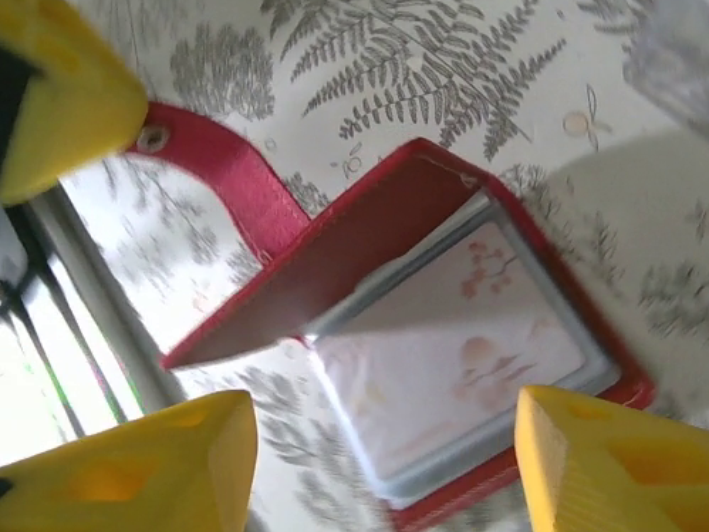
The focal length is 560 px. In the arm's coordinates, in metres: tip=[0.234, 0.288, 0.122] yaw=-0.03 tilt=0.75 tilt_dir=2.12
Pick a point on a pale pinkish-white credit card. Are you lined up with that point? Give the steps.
Pale pinkish-white credit card: pixel (468, 353)
Where the gripper would land, going straight down: (521, 354)
Offset right in the picture ≈ -0.018 m
Offset up in the picture ≈ 0.000 m
Picture right, in the arm's axes = (cos(yaw), sin(yaw)) = (cos(-0.03), sin(-0.03)) = (1.000, -0.030)
Picture up, in the arm's axes = (-sin(yaw), cos(yaw)) = (0.030, 1.000)
Move = offset right × picture right + offset up × picture up = -0.018 × (1.000, -0.030) + 0.000 × (0.030, 1.000) = (-0.018, 0.001) m
New position = tip + move = (0.234, 0.288) + (-0.018, 0.001) = (0.216, 0.289) m
Distance to move = √((-0.018)² + 0.001²) = 0.018 m
Lined up (within 0.02 m)? 0.018 < 0.02, so yes
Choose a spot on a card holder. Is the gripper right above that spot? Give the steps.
Card holder: pixel (347, 246)
Where the gripper would land, going straight down: (521, 354)
Offset right in the picture ≈ -0.038 m
Offset up in the picture ≈ 0.034 m
Picture right, in the arm's axes = (cos(yaw), sin(yaw)) = (cos(-0.03), sin(-0.03)) = (1.000, -0.030)
Picture up, in the arm's axes = (-sin(yaw), cos(yaw)) = (0.030, 1.000)
Move = offset right × picture right + offset up × picture up = -0.038 × (1.000, -0.030) + 0.034 × (0.030, 1.000) = (-0.037, 0.035) m
New position = tip + move = (0.234, 0.288) + (-0.037, 0.035) = (0.197, 0.323) m
Distance to move = √((-0.037)² + 0.035²) = 0.051 m
Lined up (within 0.02 m)? 0.051 ≥ 0.02, so no
